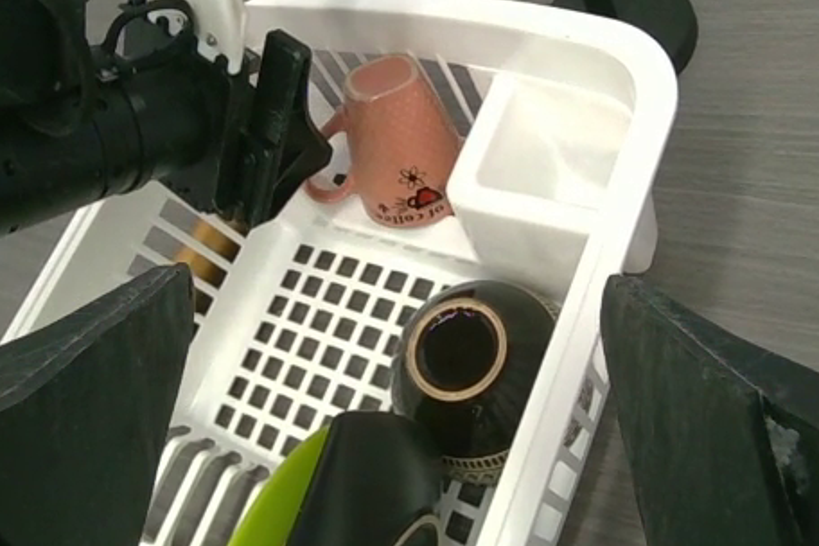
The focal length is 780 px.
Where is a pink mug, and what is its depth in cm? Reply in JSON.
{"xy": [394, 121], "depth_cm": 43.6}
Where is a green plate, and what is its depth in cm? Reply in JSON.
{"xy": [257, 543], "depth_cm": 32.6}
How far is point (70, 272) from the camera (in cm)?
44.2
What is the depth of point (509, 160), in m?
0.421
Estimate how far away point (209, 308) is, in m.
0.530
